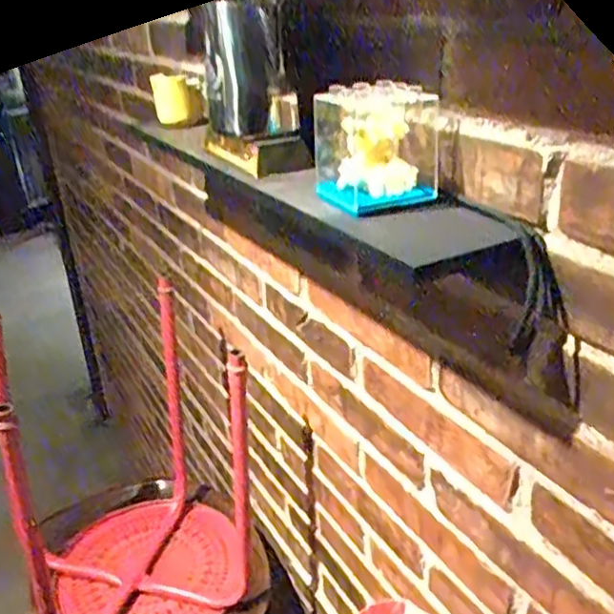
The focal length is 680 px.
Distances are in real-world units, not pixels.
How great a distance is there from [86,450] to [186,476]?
17.5 centimetres

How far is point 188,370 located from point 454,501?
0.785 m

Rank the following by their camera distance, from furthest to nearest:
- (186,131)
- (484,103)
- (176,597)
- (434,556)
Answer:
(186,131) → (176,597) → (434,556) → (484,103)

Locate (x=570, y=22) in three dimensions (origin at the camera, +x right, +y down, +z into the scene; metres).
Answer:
(0.150, -0.162, 0.390)

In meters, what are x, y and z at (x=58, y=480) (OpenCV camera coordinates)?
(-0.412, 0.287, 1.129)

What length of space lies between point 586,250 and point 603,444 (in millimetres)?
130

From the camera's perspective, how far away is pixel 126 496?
1.196 m

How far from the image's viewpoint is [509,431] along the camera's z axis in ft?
1.721

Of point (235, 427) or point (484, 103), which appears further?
point (235, 427)

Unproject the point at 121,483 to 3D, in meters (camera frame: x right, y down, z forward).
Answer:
(-0.322, 0.307, 1.180)

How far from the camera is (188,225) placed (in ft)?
3.986

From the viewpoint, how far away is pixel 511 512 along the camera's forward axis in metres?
0.549

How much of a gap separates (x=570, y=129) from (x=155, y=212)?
993 mm

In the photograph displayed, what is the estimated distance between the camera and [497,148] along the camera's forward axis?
47.1cm

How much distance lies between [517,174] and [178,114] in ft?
2.282

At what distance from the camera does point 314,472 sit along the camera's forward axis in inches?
36.31

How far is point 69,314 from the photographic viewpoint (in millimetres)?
766

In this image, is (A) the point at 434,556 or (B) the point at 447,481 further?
(A) the point at 434,556

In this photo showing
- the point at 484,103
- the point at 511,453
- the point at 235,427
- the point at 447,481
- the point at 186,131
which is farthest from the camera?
the point at 186,131

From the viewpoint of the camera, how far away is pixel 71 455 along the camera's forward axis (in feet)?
3.600

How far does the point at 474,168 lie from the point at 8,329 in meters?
0.534

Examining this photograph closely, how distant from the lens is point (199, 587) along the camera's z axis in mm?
1007

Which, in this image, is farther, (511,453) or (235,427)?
(235,427)
